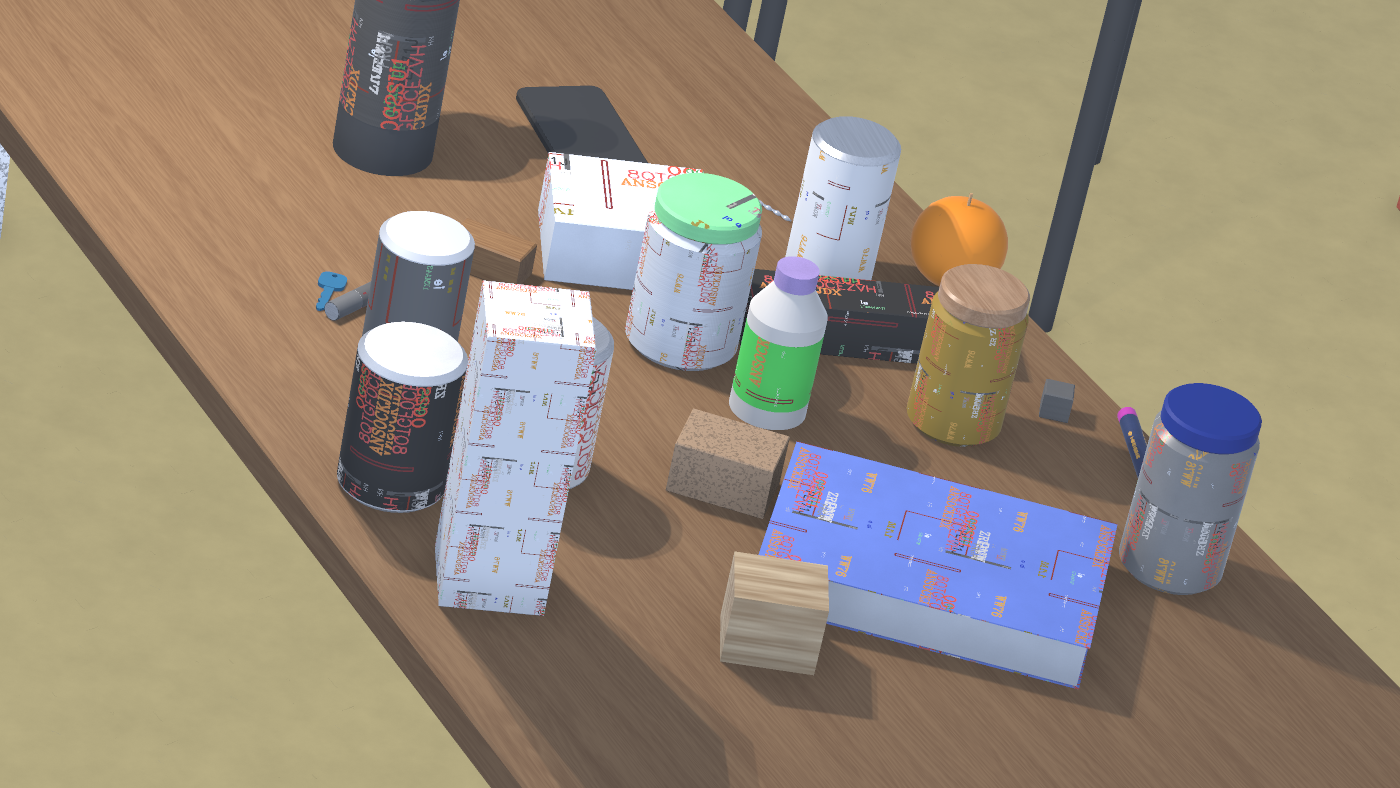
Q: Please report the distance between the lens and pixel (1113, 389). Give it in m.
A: approximately 4.99 metres
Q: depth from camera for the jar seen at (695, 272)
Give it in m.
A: approximately 3.40 metres
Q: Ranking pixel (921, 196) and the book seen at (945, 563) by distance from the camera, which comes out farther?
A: pixel (921, 196)
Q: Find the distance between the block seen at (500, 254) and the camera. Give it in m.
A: approximately 3.49 metres
